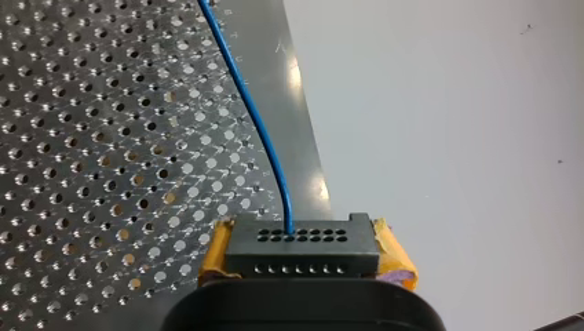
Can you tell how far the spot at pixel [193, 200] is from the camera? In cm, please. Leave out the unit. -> 34.1
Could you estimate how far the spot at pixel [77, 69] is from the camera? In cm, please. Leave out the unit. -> 32.6
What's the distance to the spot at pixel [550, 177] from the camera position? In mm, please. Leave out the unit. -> 434
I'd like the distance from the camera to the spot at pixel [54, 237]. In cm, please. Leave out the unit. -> 32.2
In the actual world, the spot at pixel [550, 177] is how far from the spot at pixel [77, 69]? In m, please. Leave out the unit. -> 0.457
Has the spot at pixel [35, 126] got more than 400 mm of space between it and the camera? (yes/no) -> no
